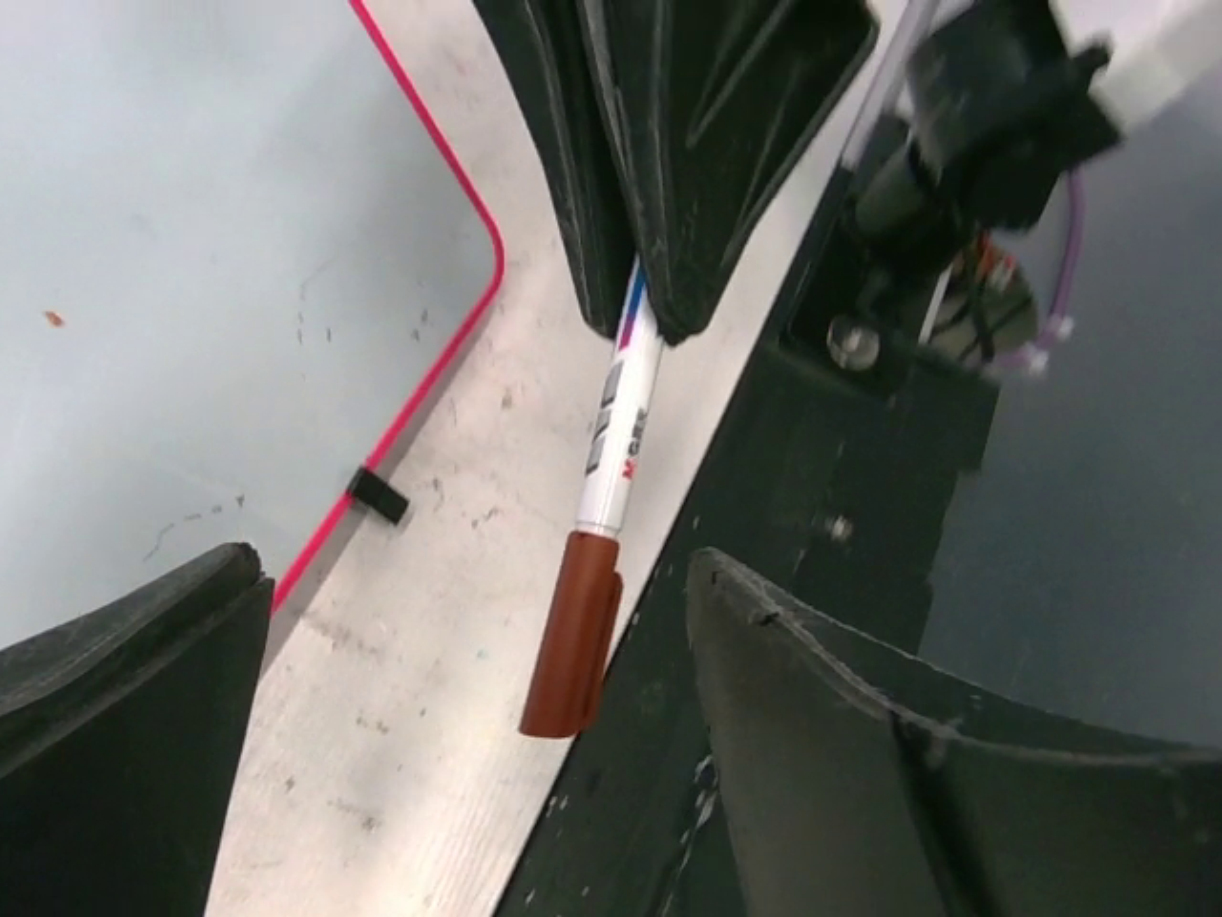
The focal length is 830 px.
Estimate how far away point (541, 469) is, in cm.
39.1
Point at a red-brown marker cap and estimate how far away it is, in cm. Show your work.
Pixel: (568, 677)
Endpoints: (553, 736), (604, 538)
Apparent size = √((604 − 553)² + (736 − 538)²) = 204 px
Actual size ≈ 4.0 cm
Depth = focal length × actual size / apparent size = 830 × 4.0 / 204 = 16.3 cm
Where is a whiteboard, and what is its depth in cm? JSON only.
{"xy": [96, 258], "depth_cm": 26.0}
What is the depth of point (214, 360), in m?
0.293
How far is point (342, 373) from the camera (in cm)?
33.5
